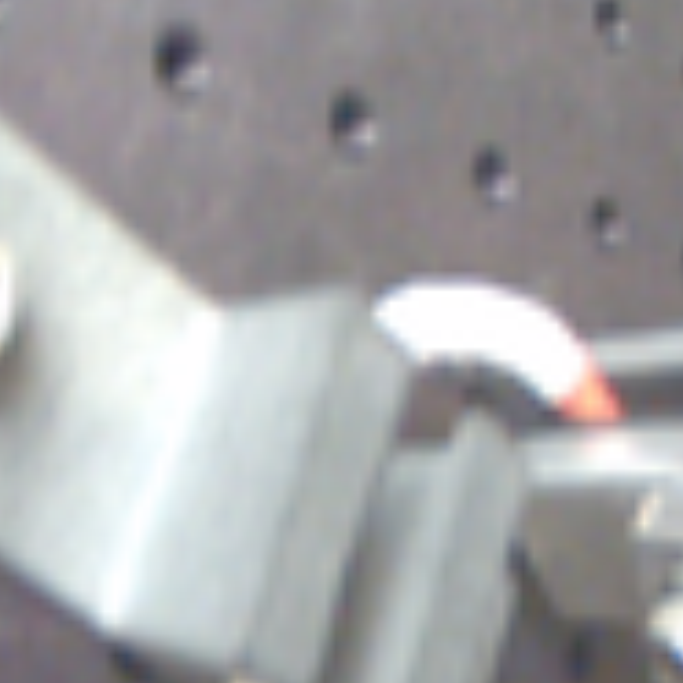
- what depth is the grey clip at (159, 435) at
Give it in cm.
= 11.8
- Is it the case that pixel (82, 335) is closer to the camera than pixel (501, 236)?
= Yep
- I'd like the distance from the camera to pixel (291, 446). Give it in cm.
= 10.1
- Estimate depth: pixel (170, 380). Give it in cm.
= 11.9
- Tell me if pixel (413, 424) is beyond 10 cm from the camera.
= Yep
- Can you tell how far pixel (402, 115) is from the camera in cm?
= 14.4
